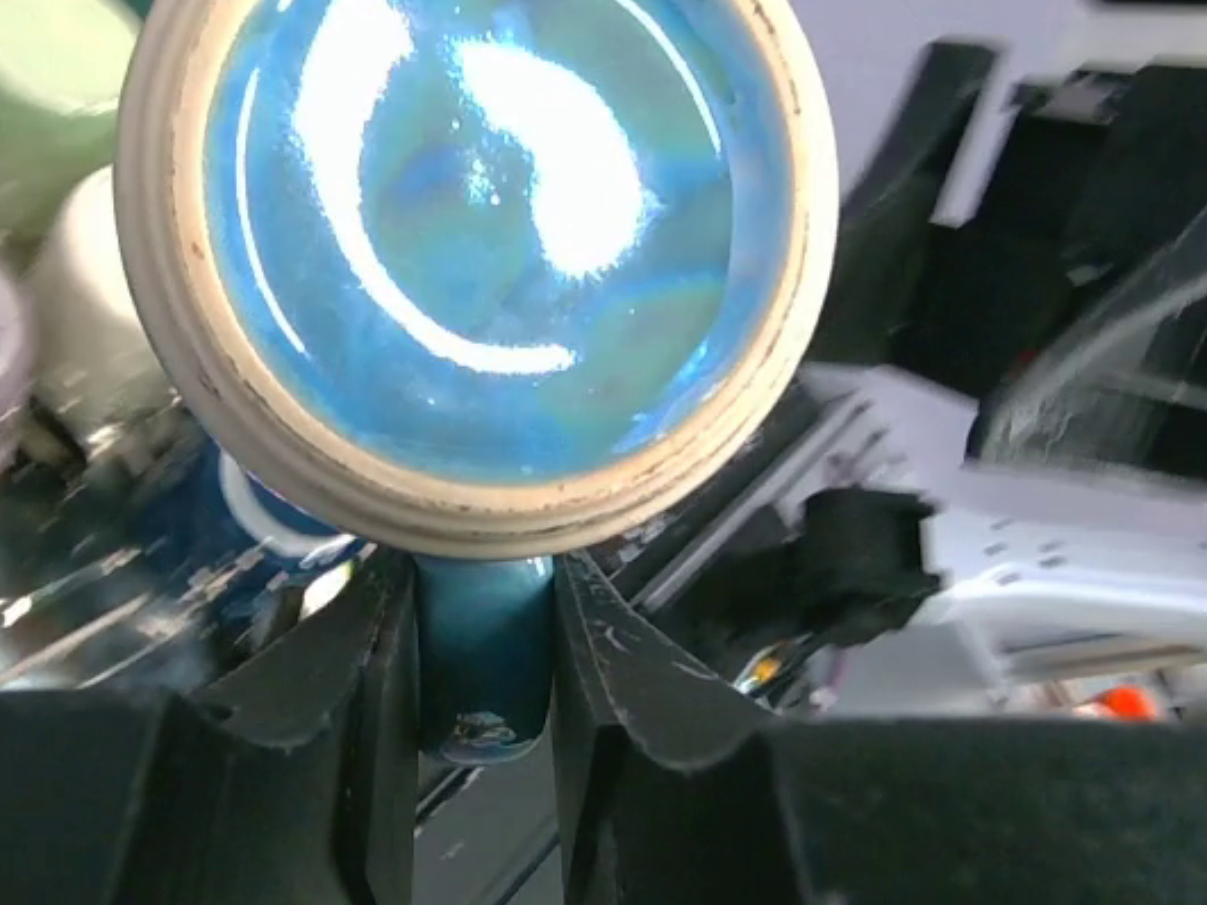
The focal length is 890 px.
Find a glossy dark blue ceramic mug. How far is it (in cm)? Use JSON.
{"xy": [478, 171], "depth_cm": 10.0}
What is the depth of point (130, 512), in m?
0.41
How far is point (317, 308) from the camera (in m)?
0.10
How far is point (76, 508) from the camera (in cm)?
39.2
